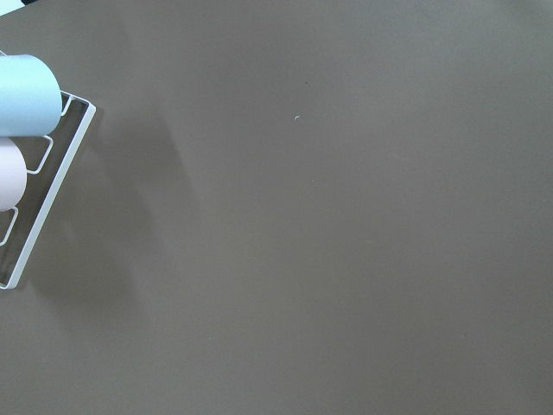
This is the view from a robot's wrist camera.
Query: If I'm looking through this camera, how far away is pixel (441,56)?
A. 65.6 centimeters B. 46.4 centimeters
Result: B
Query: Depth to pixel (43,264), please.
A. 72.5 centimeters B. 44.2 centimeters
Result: B
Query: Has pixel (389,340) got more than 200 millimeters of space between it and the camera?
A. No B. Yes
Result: B
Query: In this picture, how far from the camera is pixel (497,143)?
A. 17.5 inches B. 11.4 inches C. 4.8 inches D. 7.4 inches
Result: A
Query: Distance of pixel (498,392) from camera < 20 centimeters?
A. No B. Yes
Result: A
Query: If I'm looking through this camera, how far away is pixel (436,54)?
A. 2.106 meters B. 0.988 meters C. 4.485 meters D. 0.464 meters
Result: D
